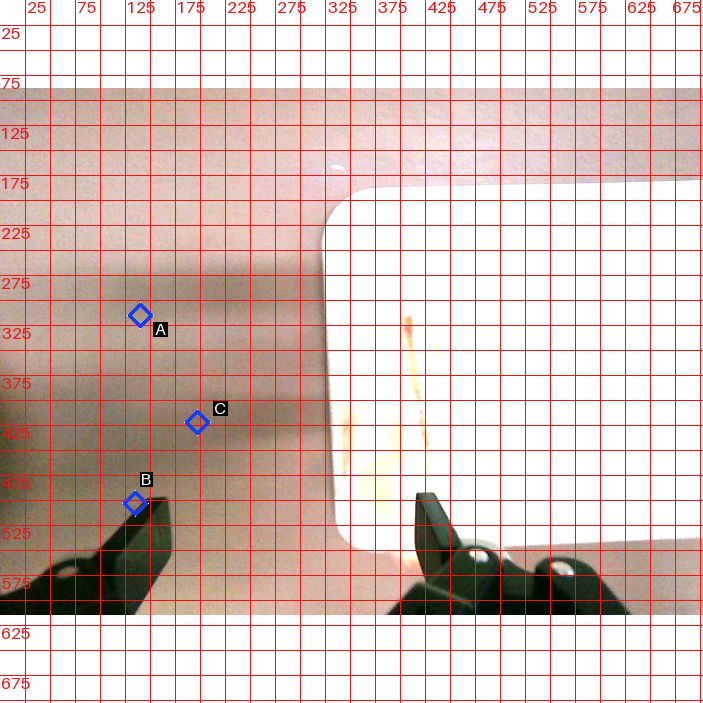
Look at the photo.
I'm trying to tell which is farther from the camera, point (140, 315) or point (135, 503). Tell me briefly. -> Point (135, 503) is further away.
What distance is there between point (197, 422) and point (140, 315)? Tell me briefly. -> 3.4in or so.
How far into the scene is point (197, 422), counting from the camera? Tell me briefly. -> 12.3in, roughly.
